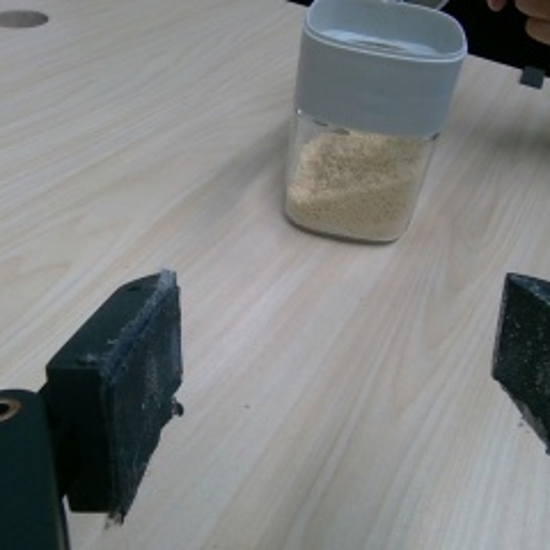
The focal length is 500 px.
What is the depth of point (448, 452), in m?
0.193
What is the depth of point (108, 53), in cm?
41.6
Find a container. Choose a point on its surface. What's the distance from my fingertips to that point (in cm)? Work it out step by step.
Where the fingertips would meet: at (337, 307), depth ≈ 11.4 cm
Container: at (381, 49), depth ≈ 20.5 cm
Ahead = object depth - fingertip depth = 20.5 - 11.4 = 9.1 cm
Right of the fingertips ≈ 2.6 cm
Down from the fingertips ≈ -10.1 cm
Straight-line distance = √(ahead² + right² + down²) = √(9.1² + 2.6² + (-10.1)²) = 13.8 cm
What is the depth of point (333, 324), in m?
0.232
